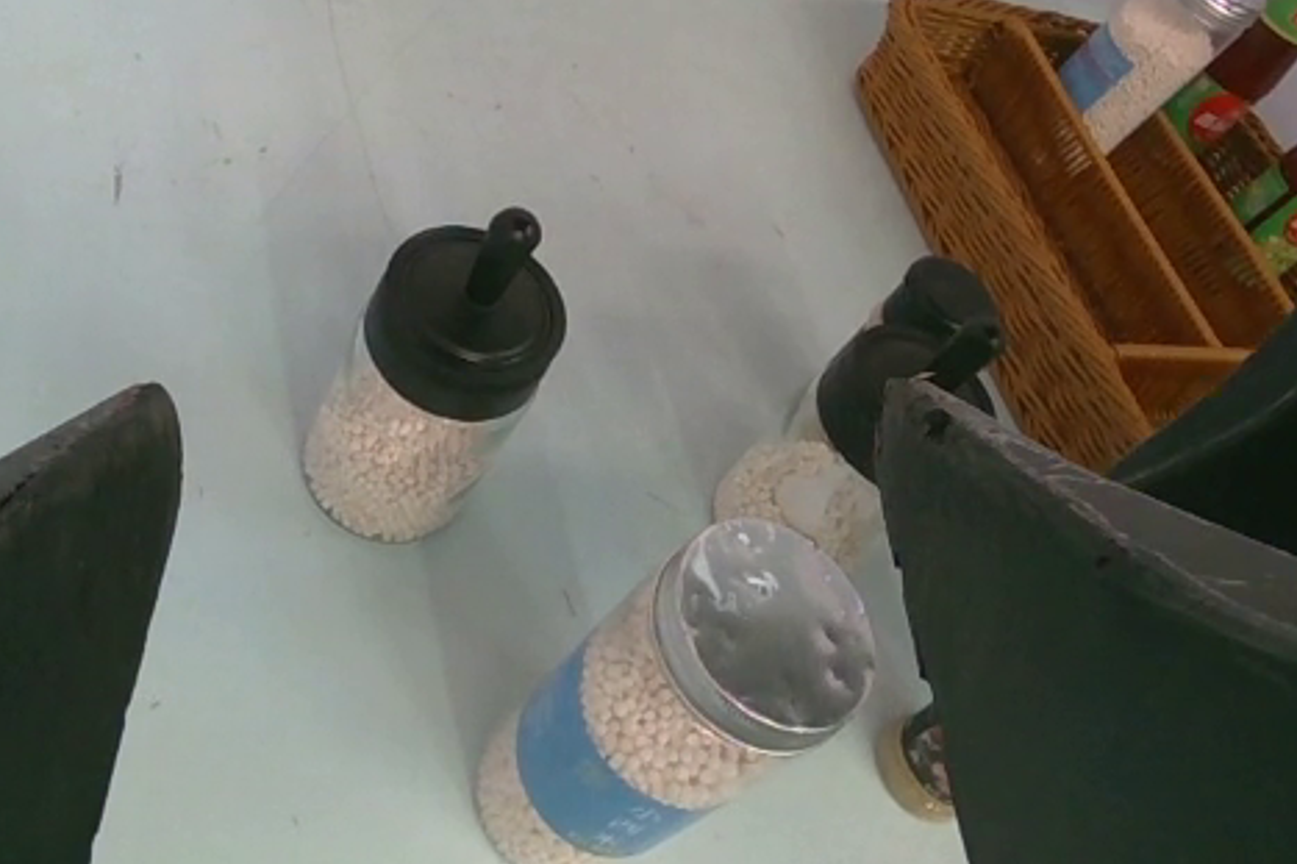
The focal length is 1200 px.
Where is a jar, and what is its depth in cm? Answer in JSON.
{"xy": [717, 673], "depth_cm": 28.4}
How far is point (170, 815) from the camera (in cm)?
35.4
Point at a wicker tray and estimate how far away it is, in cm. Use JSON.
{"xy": [1101, 243], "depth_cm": 68.1}
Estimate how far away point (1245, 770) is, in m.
0.073
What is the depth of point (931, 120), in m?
0.671
